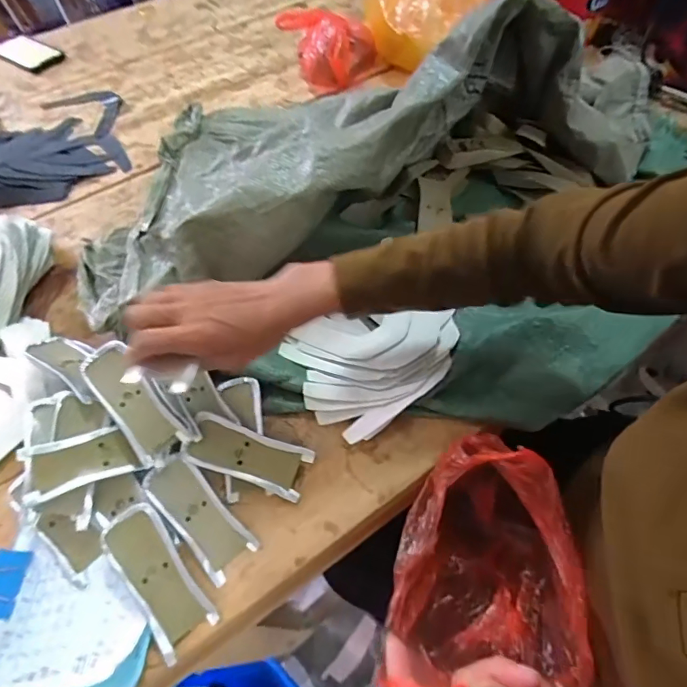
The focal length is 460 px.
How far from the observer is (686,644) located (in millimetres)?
202

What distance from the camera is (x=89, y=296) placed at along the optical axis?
0.537 m

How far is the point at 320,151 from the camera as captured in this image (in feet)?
1.487

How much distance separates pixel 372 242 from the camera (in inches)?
20.96

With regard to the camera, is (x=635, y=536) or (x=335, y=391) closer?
(x=635, y=536)

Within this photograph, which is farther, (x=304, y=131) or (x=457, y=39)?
(x=304, y=131)

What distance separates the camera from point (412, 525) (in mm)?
409

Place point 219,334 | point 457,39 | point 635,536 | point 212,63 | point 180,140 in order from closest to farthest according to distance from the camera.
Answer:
point 635,536, point 219,334, point 457,39, point 180,140, point 212,63

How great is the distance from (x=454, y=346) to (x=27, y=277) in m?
0.506

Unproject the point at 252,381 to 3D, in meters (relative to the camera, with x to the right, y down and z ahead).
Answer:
(-0.094, 0.039, 0.474)

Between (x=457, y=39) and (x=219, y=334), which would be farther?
(x=457, y=39)

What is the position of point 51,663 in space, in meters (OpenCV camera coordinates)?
(-0.232, 0.254, 0.372)

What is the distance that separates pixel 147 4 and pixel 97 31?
0.559 feet

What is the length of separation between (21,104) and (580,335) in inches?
39.78

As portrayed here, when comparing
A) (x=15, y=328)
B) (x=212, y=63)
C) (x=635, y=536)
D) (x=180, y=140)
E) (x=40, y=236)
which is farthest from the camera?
(x=212, y=63)

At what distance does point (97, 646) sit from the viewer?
374 mm

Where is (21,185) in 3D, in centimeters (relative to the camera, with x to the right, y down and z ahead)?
(-48.2, -23.7, 68.1)

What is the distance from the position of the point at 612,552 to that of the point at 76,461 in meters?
0.418

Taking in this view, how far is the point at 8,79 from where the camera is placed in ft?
2.879

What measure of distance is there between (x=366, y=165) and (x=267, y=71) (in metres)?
0.547

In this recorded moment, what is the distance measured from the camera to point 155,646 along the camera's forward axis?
37.5 centimetres

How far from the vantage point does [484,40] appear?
45.1 centimetres

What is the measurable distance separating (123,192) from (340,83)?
1.339ft
